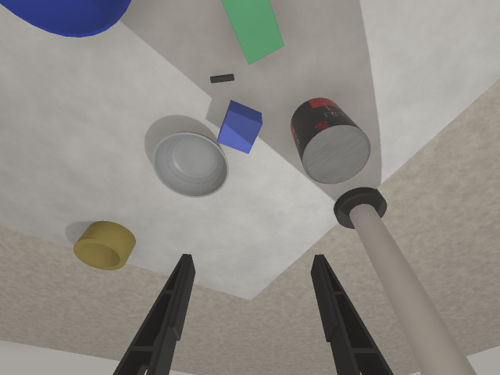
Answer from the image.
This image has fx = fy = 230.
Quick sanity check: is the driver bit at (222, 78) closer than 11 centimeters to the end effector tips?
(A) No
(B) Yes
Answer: (A)
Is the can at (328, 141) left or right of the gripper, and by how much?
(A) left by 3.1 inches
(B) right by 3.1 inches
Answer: (B)
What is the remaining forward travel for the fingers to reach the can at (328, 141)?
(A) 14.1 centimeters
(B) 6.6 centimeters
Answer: (A)
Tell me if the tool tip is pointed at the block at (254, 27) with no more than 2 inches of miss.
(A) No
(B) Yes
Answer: (A)
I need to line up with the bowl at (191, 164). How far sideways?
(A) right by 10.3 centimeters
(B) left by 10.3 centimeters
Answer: (B)
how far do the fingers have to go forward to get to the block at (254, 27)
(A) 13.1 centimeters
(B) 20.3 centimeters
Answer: (B)
